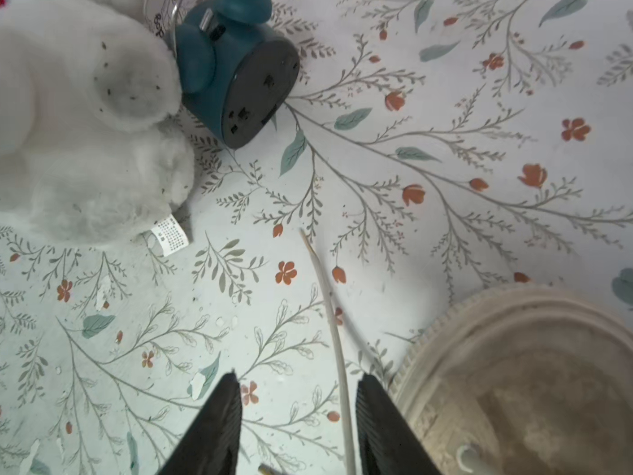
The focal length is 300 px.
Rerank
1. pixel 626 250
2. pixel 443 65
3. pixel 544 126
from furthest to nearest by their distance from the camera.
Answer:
1. pixel 443 65
2. pixel 544 126
3. pixel 626 250

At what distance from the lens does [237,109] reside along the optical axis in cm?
20.6

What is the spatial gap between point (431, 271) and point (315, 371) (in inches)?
3.89

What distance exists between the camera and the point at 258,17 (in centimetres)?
18.1

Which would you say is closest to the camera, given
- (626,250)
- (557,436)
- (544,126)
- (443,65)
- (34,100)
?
(557,436)

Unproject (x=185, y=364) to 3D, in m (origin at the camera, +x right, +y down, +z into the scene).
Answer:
(-0.098, 0.088, 0.223)

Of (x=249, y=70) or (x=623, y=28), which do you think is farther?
(x=623, y=28)

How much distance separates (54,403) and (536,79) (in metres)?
0.434

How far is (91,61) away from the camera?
13.4 centimetres

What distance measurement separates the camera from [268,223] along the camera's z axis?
0.235 metres

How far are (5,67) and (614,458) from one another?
1.043ft

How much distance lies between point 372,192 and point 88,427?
10.74 inches

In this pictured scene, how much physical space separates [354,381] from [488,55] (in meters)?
0.241

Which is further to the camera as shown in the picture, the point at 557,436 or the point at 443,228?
the point at 443,228

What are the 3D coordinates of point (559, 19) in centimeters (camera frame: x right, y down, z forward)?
(17.9, -15.0, 22.5)

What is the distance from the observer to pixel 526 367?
0.457 ft

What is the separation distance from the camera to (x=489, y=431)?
0.136 m

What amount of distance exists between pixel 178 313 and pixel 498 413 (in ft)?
0.689

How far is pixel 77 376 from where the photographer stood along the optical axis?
238 mm

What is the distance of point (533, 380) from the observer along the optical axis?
0.138 meters

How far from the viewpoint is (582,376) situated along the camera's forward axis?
0.444 feet

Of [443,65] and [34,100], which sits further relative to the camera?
[443,65]

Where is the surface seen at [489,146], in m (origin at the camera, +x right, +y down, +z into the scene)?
(0.120, -0.059, 0.214)
